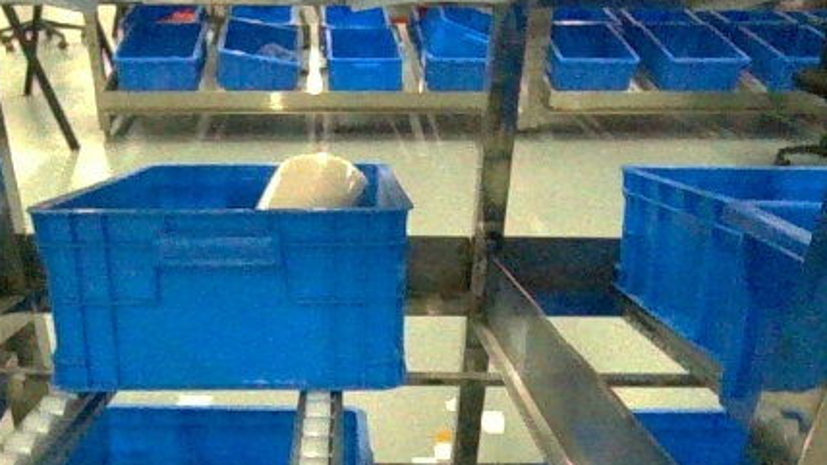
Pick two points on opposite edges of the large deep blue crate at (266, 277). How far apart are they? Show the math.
True span ≈ 29.9 cm
Endpoints: (49, 279), (405, 276)
Span in pixels = √((405 - 49)² + (279 - 276)²) = 356 px
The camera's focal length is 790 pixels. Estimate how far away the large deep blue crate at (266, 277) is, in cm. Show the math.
Distance from the camera = focal length · true span / span in pixels = 790 · 29.9 / 356 = 66.4 cm
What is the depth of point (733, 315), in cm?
67.2
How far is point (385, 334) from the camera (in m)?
0.679
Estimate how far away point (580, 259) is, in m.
1.076
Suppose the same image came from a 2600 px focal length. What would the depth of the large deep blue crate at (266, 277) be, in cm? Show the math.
Distance from the camera = focal length · true span / span in pixels = 2600 · 29.9 / 356 = 218.4 cm
